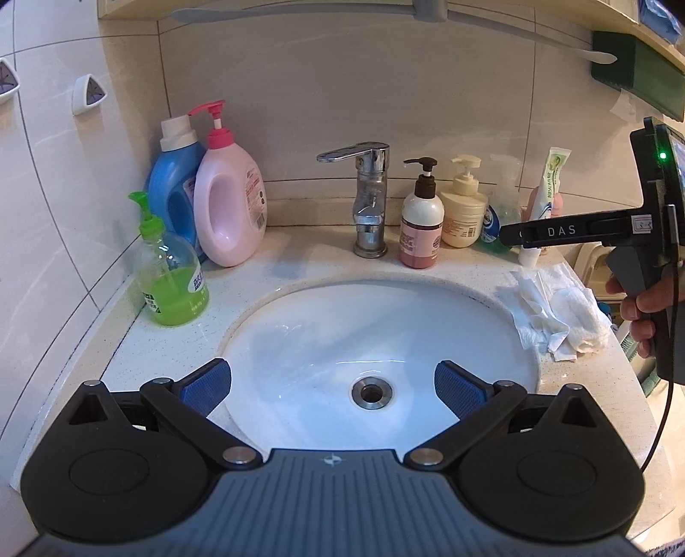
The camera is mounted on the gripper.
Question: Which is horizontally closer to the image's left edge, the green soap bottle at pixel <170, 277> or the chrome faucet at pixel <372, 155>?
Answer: the green soap bottle

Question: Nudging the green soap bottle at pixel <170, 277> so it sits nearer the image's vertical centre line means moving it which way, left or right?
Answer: right

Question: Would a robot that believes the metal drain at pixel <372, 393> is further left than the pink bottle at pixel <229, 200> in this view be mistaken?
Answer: yes

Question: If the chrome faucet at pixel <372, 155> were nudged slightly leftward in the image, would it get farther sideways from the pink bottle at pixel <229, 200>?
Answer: no

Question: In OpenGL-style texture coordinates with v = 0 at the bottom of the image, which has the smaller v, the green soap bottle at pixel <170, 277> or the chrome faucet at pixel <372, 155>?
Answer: the green soap bottle

